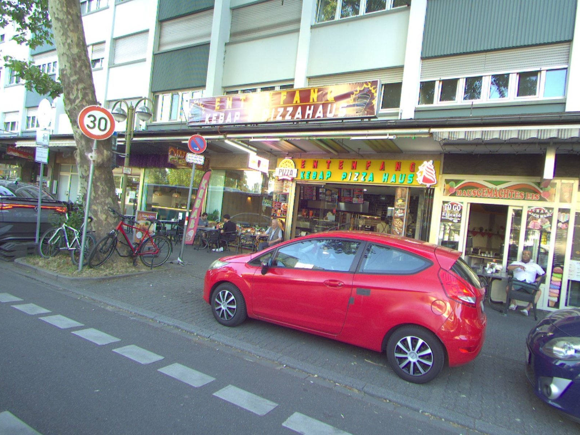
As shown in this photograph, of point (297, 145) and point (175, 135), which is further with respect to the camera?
point (175, 135)

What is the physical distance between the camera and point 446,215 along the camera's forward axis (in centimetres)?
889

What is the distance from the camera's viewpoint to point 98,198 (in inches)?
283

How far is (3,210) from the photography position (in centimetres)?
799

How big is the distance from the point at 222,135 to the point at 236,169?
2.60m

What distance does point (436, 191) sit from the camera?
9057 millimetres

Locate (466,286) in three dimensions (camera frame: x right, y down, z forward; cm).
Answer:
(184, 69, 364)

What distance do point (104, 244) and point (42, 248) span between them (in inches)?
66.0

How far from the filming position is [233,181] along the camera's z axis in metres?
13.8

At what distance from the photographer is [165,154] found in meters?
14.4

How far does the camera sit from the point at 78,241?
717 centimetres

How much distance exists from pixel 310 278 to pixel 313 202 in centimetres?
1253

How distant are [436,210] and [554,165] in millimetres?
2780

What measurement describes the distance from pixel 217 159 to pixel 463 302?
10897mm

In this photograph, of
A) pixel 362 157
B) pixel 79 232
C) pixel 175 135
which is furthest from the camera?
pixel 175 135

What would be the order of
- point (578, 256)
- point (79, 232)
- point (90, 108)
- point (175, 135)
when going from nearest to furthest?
point (90, 108), point (79, 232), point (578, 256), point (175, 135)

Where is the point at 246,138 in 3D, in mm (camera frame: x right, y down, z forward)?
(-1172, -2058, 9778)

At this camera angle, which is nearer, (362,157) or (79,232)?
(79,232)

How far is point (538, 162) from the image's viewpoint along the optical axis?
7.95 metres

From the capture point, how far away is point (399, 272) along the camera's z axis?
3.85 meters

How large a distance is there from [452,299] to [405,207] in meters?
6.21

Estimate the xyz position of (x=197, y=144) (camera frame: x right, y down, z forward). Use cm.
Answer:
(-214, -162, 840)

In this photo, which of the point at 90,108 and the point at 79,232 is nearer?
the point at 90,108
